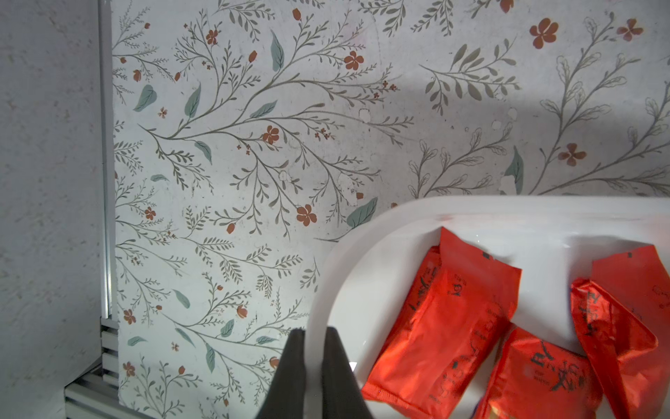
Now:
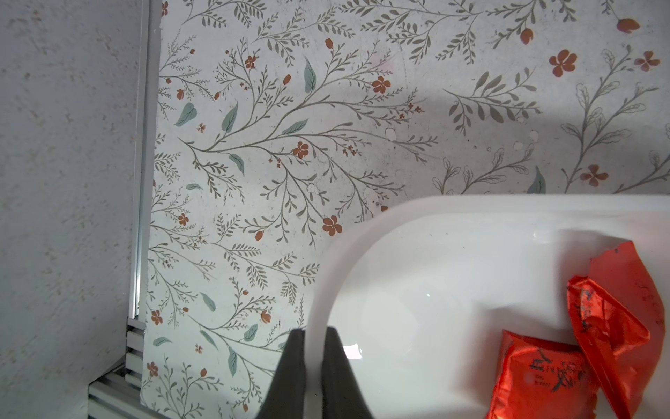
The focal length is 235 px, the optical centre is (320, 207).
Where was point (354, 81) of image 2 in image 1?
[325, 57]
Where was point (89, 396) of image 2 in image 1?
[66, 399]
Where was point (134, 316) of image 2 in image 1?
[108, 316]
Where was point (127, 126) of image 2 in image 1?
[84, 113]
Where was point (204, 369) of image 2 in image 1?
[182, 366]
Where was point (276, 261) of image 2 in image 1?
[250, 254]
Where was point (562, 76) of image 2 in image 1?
[543, 48]
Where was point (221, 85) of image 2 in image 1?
[181, 64]
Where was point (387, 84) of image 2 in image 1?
[360, 60]
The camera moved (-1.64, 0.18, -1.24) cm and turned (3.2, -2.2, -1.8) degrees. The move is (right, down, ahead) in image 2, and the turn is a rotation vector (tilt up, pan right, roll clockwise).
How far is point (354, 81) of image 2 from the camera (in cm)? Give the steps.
In image 1: (325, 57)
Lens distortion: small, but non-square pixels can throw off triangulation
Depth by eye ≈ 21.8 cm
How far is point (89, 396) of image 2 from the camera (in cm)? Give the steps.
In image 1: (66, 399)
Lens distortion: small, but non-square pixels can throw off triangulation
Depth by eye ≈ 32.7 cm
